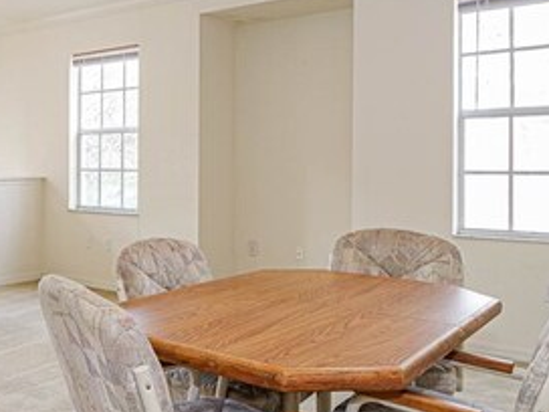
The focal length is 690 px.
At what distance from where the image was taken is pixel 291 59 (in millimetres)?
5555

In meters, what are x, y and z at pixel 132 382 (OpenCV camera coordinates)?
(-0.28, 0.35, 1.35)

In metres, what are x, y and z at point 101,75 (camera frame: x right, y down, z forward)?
(-1.57, -1.19, 6.12)

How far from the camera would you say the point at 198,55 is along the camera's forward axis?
5456mm

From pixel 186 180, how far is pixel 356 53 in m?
1.68

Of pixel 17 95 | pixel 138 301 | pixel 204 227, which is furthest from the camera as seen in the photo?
pixel 17 95

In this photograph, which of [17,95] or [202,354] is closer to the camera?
[202,354]

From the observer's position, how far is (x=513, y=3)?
172 inches

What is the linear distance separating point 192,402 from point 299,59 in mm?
3916

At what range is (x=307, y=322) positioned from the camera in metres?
2.00

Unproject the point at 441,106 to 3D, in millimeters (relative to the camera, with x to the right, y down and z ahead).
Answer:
(981, -618, 4486)

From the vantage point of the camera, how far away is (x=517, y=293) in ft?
14.3

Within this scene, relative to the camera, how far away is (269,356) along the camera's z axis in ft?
5.32

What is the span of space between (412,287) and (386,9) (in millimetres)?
2568

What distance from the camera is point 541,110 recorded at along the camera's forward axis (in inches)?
169

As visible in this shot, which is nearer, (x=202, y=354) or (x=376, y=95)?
(x=202, y=354)

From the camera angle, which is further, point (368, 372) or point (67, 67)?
point (67, 67)

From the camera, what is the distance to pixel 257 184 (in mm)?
5784

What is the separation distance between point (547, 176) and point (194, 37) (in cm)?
269

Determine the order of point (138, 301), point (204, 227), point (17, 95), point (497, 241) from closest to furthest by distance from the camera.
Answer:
point (138, 301), point (497, 241), point (204, 227), point (17, 95)

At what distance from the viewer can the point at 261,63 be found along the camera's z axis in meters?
5.71

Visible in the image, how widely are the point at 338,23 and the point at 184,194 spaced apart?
1.76 m

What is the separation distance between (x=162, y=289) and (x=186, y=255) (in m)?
0.21
